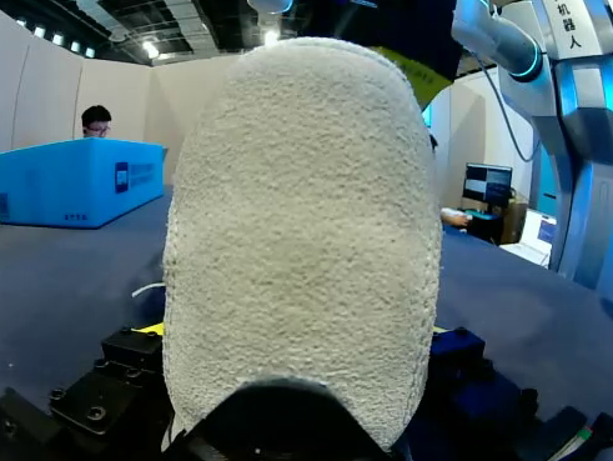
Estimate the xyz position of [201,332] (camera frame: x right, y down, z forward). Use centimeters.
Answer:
(-2.2, 2.2, 5.1)

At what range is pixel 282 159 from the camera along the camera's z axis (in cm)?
5.2

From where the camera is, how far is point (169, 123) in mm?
2174

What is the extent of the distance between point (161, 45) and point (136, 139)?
3870 mm

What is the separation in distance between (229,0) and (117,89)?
10.687ft

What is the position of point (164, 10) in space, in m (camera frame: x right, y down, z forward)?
(-2.610, -4.055, 3.061)

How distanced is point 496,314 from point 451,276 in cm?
8.4

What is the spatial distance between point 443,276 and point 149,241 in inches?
13.85

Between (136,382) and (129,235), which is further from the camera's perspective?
(129,235)

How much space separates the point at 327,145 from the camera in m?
0.052

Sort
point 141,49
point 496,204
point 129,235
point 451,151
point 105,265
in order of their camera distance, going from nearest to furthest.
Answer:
1. point 105,265
2. point 129,235
3. point 496,204
4. point 451,151
5. point 141,49

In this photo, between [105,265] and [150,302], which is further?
[105,265]

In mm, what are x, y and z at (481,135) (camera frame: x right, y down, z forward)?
(2019, -1046, 2397)

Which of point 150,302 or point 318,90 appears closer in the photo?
point 318,90

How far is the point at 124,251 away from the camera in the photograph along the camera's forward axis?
0.252 metres

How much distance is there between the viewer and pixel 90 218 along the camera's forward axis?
0.305 meters

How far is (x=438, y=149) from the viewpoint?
7.247 ft

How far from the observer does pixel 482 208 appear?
87.51 inches

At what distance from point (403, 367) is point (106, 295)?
0.213 metres

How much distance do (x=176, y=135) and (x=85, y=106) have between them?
1011 millimetres

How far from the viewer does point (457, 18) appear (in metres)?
0.290

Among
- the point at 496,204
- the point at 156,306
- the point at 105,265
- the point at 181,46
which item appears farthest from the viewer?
the point at 181,46

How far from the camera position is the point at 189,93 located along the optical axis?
210.4 centimetres
